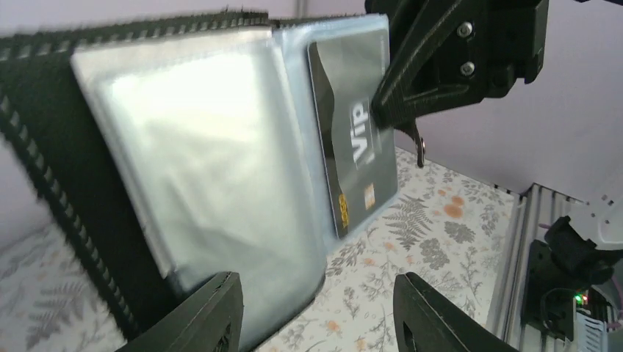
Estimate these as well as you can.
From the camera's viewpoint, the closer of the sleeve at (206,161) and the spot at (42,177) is the spot at (42,177).
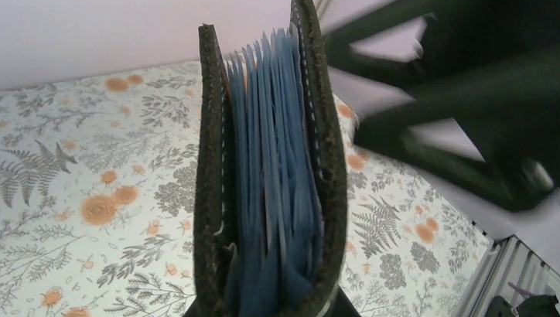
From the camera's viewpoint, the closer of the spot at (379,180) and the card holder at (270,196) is the card holder at (270,196).
